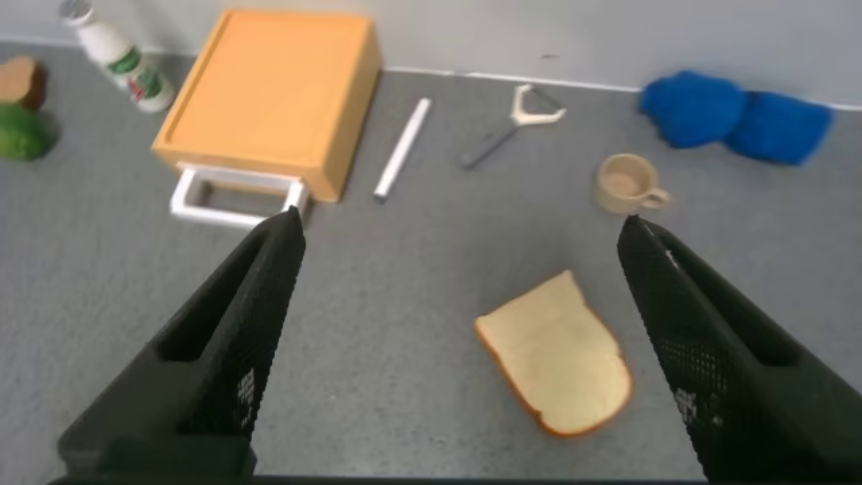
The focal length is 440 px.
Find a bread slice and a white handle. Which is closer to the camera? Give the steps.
Bread slice: at (548, 341), depth ≈ 40.4 cm
White handle: at (186, 196), depth ≈ 48.3 cm
Compare the depths: 40.4 < 48.3
Closer: bread slice
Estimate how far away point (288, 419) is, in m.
0.42
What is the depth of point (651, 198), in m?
0.46
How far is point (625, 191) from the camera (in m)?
0.46
